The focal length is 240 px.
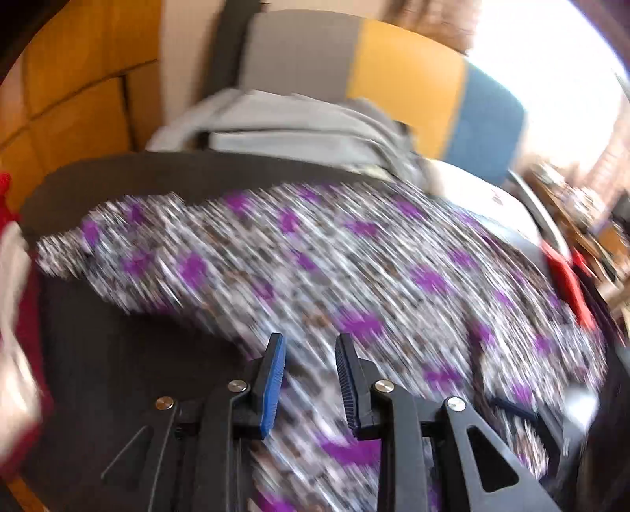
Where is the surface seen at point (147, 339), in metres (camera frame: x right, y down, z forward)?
(-0.145, 0.059, 0.177)

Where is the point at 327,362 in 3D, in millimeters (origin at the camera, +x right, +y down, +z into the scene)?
(14, 67, 176)

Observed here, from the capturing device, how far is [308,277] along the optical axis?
22.3 cm

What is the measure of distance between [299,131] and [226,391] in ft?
2.01

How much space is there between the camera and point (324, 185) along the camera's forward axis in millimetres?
328

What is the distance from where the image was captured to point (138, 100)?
59.5 centimetres

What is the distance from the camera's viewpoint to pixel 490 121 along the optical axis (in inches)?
20.62

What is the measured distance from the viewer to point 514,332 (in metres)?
0.21

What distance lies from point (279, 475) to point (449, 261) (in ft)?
0.93

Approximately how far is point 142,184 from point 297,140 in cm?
36.6

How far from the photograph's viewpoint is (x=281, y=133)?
525 mm

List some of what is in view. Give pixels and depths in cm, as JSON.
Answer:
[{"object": "grey garment", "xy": [299, 126], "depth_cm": 53.3}, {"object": "dark table", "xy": [117, 354], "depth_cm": 16.2}]

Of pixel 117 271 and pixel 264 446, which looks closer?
pixel 264 446

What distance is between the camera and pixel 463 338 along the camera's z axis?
0.20m

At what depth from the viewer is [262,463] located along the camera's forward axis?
4.97 inches

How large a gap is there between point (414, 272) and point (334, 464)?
0.20 m

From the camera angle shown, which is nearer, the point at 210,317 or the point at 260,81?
the point at 210,317
